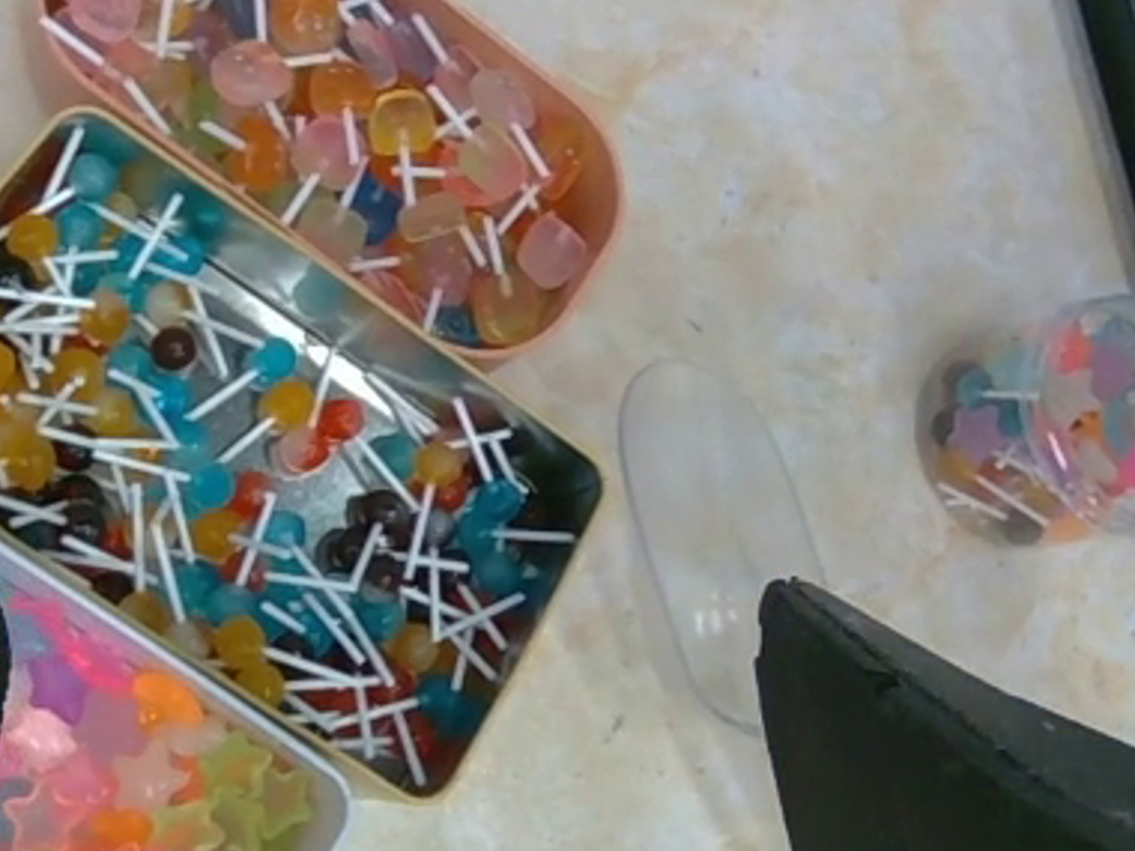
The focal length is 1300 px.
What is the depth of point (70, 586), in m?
0.315
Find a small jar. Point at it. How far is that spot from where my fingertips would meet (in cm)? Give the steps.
Where the fingertips would meet: at (382, 616), depth ≈ 14.9 cm
Small jar: at (1076, 425), depth ≈ 44.6 cm
Ahead = object depth - fingertip depth = 44.6 - 14.9 = 29.7 cm
Right of the fingertips ≈ 24.1 cm
Down from the fingertips ≈ -2.7 cm
Total distance = √(ahead² + right² + down²) = √(29.7² + 24.1² + (-2.7)²) = 38.3 cm
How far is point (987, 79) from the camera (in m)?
0.533
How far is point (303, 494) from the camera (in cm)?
39.2
